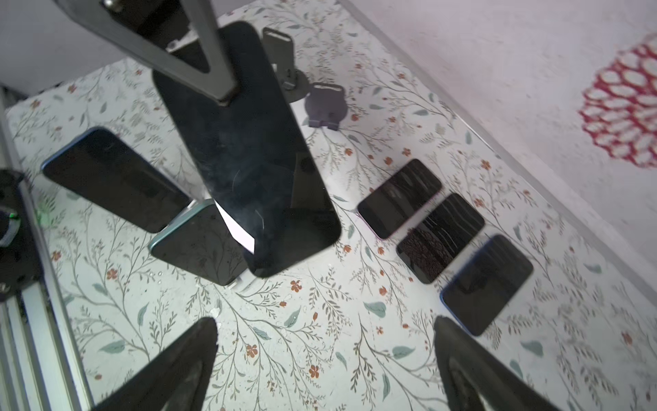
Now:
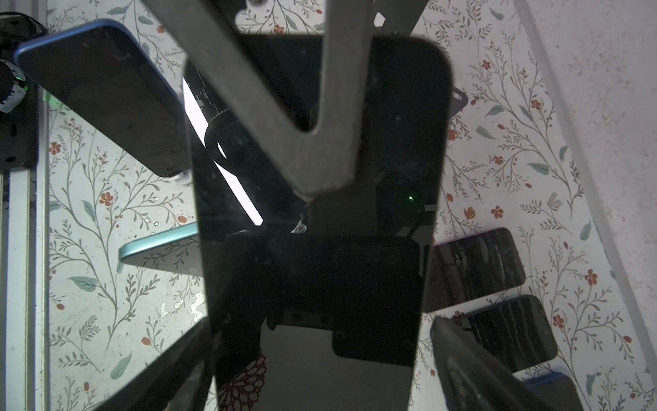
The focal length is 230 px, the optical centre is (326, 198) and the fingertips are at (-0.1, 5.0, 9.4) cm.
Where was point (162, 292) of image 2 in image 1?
[182, 323]
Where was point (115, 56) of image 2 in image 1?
[102, 147]
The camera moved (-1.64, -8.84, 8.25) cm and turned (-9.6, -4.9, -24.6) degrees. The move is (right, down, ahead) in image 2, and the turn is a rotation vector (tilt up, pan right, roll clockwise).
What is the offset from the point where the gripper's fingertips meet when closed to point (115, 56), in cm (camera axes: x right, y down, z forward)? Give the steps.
Match in image 1: (102, 147)
Lens distortion: small
Without the rotation = (102, 147) rotated by (9.6, 4.9, 24.6) degrees = (169, 23)
Disparity in x = 169 - 115 = 54 px
Pixels from centre = 169 - 326 = -157 px
Depth = (focal length * move right - pixels from centre * move ahead) / disparity = (230 * (-1.64) - (-157) * 8.25) / 54 = (-377.2 - (-1295.25)) / 54 = 918.05 / 54 = 17.0 cm
Right of the camera ~ -15.7 cm
Down from the camera ~ -9.8 cm
Offset = (right, down, depth) - fingertips = (-15.7, -9.8, 17.0) - (-0.1, 5.0, 9.4) = (-15.6, -14.8, 7.6) cm
Between the fingers? no
